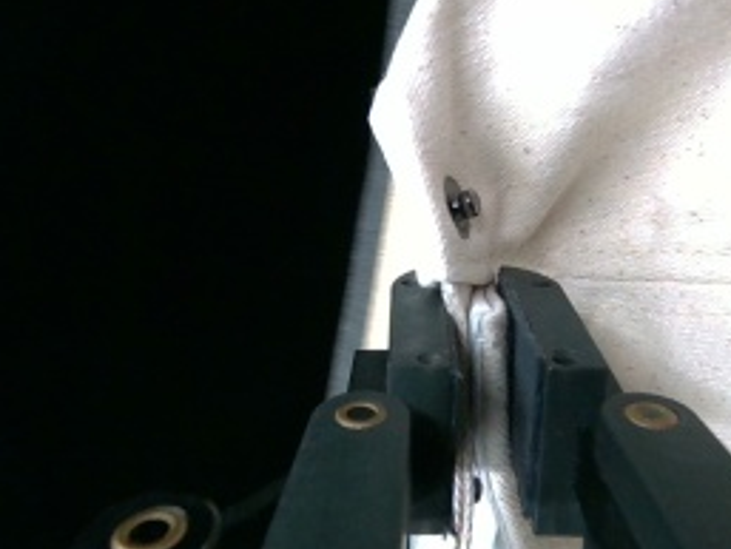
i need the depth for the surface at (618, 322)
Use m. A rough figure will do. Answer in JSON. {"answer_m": 0.14}
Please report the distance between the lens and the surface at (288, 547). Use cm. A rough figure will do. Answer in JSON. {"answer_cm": 5}
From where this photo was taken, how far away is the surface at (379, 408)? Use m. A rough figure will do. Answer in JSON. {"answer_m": 0.07}
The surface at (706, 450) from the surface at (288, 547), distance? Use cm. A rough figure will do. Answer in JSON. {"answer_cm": 4}
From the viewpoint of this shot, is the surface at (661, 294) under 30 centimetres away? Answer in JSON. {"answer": true}
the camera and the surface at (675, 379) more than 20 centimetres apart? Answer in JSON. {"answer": false}
